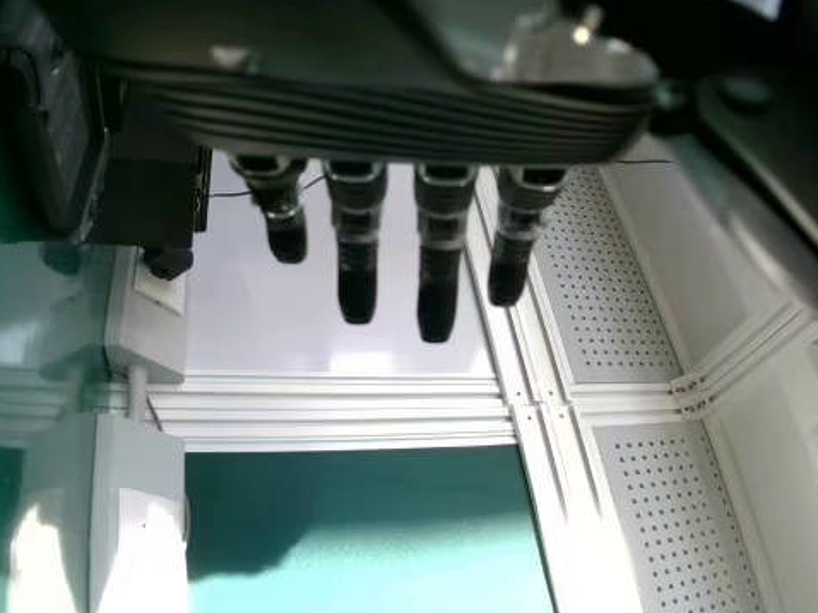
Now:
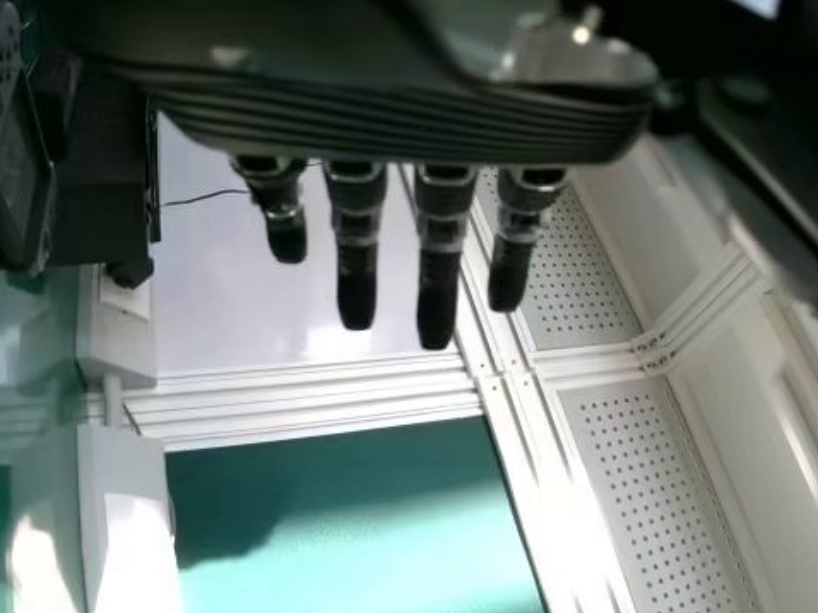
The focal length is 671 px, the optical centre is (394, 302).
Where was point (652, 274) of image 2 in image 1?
[697, 316]
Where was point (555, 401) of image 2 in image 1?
[590, 437]
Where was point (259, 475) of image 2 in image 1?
[280, 485]
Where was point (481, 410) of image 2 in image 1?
[514, 438]
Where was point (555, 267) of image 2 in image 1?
[598, 301]
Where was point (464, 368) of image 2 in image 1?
[500, 395]
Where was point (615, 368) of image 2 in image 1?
[652, 409]
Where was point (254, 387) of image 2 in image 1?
[283, 394]
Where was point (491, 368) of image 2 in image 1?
[528, 398]
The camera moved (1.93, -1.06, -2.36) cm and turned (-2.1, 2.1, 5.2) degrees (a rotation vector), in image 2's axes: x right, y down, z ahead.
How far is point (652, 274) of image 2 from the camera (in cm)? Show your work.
Match in image 1: (697, 316)
Lens distortion: too large to triangulate
Depth ≈ 92.1 cm
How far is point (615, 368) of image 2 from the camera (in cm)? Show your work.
Match in image 1: (652, 409)
Lens distortion: too large to triangulate
Depth ≈ 87.1 cm
